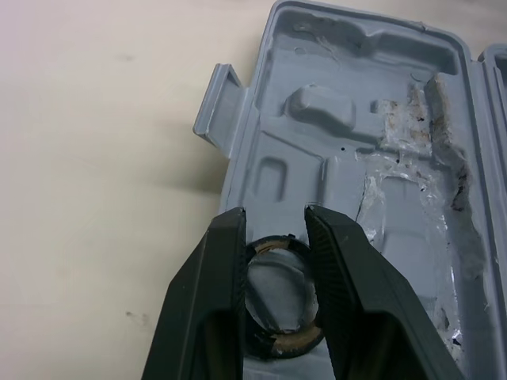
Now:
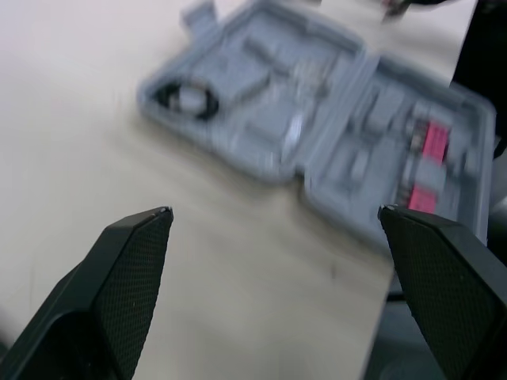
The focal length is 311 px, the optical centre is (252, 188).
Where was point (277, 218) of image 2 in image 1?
out of view
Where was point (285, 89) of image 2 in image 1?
[390, 181]
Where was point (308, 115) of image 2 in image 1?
[446, 221]
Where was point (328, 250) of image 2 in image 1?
out of view
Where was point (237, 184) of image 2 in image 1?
out of view
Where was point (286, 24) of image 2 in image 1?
[325, 42]
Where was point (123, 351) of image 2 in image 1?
on the gripper
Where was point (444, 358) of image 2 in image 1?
on the gripper
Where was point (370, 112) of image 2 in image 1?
out of view
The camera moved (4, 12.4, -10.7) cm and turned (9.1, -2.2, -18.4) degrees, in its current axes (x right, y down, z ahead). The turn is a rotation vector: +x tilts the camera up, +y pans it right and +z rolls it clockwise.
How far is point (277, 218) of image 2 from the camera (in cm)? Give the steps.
Same point in image 1: out of view, so can't triangulate
Depth: about 19.3 cm
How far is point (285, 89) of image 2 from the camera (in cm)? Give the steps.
Same point in image 1: (390, 181)
Lens distortion: small
Corrected for the turn = (390, 181) rotated by (-9.1, 2.2, 18.4) degrees = (394, 278)
Disparity in y = 278 - 89 = 189 px
Pixels from centre = 278 - 188 = 90 px
Depth = (focal length * move down - pixels from centre * move ahead) / disparity = (311 * 12.4 - 90 * (-10.7)) / 189 = (3856.4 - (-963)) / 189 = 4819.4 / 189 = 25.5 cm
